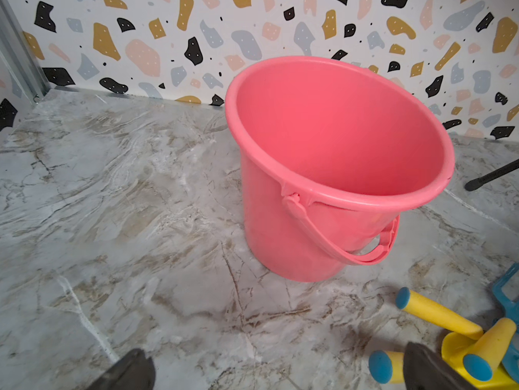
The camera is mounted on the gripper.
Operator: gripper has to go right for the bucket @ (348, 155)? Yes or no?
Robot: Yes
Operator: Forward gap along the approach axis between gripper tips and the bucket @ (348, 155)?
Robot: About 0.285 m
